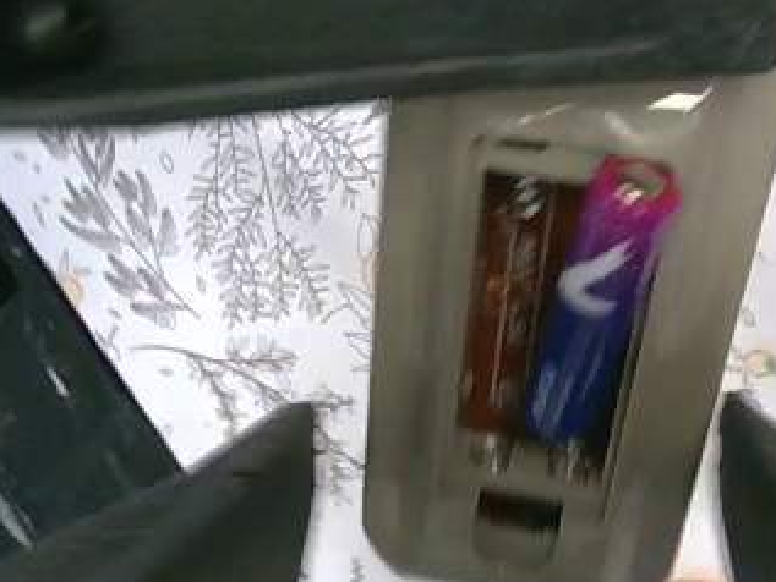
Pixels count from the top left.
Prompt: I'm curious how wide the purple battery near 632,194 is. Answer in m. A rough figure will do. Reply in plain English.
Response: In reality, the purple battery near 632,194 is 0.01 meters wide.

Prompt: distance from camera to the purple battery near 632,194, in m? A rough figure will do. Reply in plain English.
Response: From the viewpoint of this photo, the purple battery near 632,194 is 0.12 meters away.

